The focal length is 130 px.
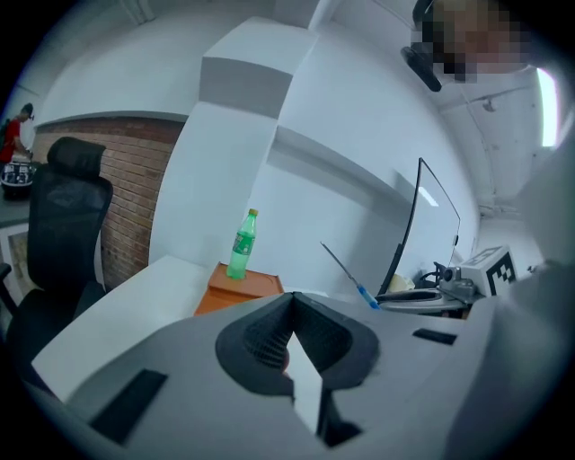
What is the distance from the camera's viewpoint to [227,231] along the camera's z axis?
53.7cm

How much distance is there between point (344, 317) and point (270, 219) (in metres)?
0.704

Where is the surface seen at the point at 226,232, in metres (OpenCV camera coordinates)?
(-0.261, 0.018, 0.536)

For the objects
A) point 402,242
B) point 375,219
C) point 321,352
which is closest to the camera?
point 321,352

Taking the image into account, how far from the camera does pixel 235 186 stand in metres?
0.520

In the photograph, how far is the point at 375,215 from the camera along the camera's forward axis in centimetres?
90.7

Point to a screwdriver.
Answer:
(349, 273)

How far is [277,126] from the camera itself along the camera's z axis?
537mm

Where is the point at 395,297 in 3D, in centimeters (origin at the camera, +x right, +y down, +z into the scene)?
(14.5, 9.5, 14.4)

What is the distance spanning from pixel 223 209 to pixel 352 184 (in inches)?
30.95

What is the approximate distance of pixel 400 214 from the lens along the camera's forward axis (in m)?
0.970

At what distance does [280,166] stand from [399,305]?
761 millimetres

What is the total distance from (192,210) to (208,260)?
0.732 ft

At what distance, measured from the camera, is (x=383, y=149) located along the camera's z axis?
2.227ft

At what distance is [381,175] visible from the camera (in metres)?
0.698

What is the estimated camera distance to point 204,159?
476 millimetres

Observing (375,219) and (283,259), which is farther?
(375,219)

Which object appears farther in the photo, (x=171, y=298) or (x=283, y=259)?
(x=283, y=259)
